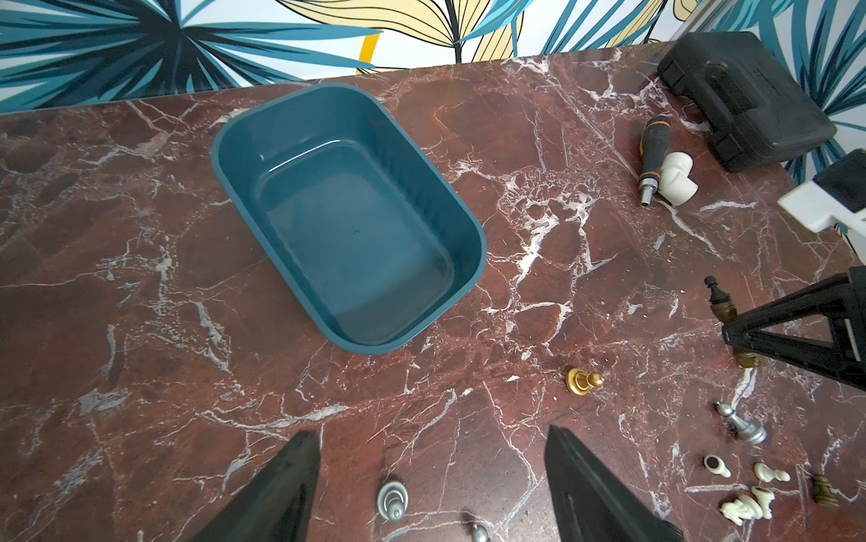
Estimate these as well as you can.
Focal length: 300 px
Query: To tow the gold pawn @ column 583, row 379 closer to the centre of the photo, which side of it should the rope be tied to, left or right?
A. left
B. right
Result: A. left
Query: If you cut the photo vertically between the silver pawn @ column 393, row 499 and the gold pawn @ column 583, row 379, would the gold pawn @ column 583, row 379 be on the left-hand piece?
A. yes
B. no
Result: B. no
